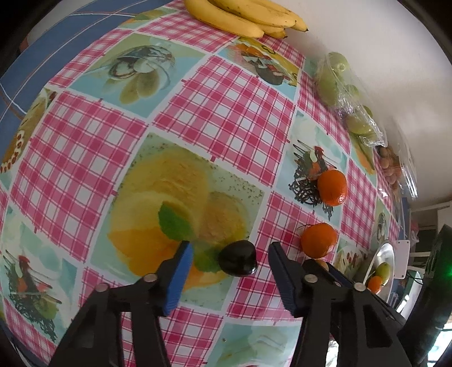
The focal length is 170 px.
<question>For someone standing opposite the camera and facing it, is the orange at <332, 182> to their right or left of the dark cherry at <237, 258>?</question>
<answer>left</answer>
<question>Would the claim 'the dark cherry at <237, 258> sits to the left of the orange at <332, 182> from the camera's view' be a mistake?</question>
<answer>no</answer>
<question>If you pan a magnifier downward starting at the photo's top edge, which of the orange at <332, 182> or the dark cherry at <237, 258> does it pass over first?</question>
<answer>the orange</answer>
